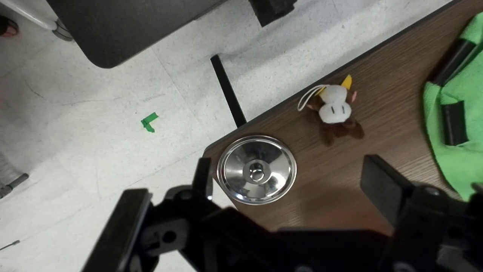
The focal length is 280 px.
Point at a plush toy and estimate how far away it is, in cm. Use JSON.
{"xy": [327, 99], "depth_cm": 28.1}
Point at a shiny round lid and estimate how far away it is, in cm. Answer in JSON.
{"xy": [257, 165], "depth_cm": 34.4}
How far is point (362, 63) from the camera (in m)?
0.29
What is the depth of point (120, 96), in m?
1.07
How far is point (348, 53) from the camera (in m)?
0.97
